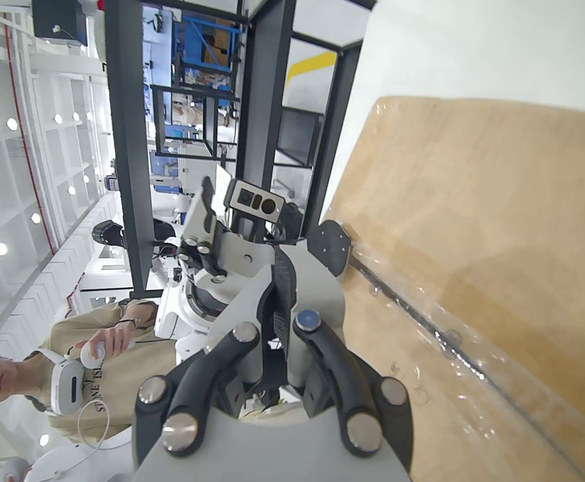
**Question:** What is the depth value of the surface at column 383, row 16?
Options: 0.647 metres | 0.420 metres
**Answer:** 0.420 metres

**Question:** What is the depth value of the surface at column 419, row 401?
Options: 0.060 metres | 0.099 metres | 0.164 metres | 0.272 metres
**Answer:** 0.164 metres

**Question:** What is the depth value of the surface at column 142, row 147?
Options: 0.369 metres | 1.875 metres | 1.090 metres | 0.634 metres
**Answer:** 0.634 metres

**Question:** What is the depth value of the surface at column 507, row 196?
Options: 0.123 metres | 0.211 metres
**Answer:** 0.123 metres

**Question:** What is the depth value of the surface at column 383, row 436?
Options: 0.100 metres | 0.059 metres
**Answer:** 0.059 metres

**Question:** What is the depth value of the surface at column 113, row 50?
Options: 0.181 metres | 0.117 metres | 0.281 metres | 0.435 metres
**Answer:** 0.435 metres

